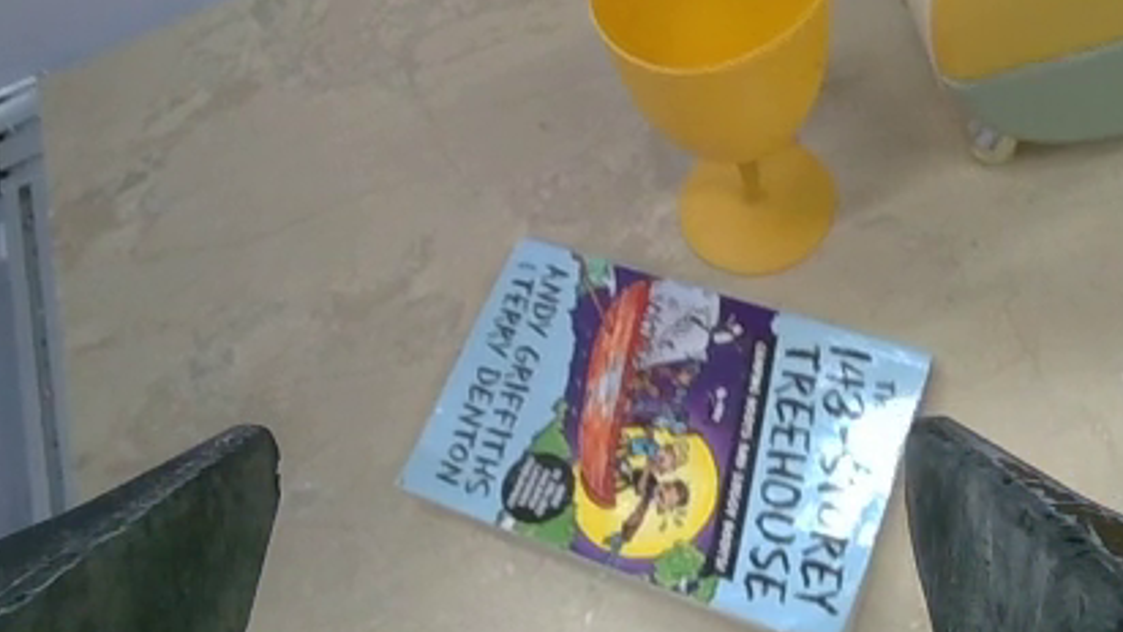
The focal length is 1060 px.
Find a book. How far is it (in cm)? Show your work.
Pixel: (690, 437)
Opposite edges: (456, 363), (885, 506)
Size in pixels = √((885 − 456)² + (506 − 363)²) = 452 px
True size ≈ 19.7 cm
Depth = focal length × true size ÷ size in pixels = 1060 × 19.7 ÷ 452 = 46.2 cm
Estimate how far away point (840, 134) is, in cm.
52.0
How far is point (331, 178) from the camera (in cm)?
56.9
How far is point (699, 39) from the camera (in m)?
0.429
